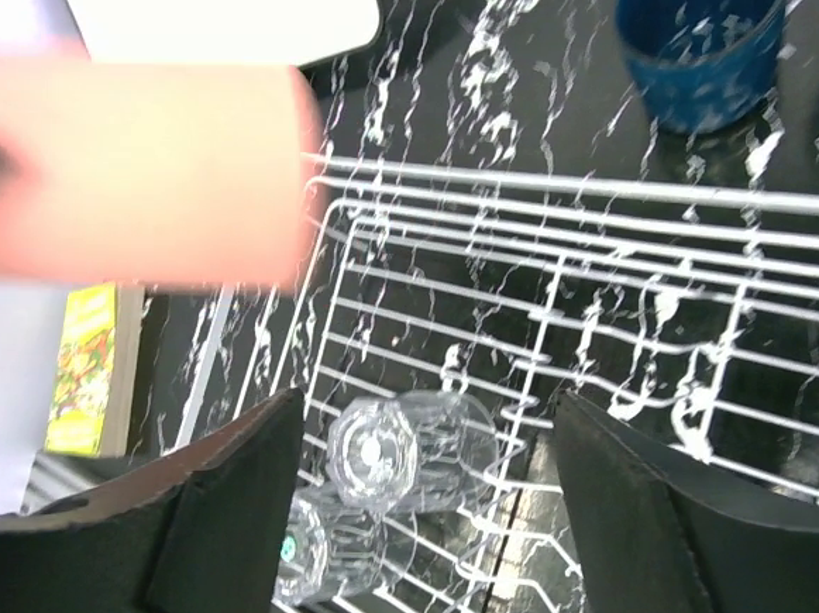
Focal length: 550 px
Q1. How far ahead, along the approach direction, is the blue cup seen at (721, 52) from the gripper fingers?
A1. about 214 mm

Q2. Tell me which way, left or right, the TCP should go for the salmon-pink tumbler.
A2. left

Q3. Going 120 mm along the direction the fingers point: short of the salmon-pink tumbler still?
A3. no

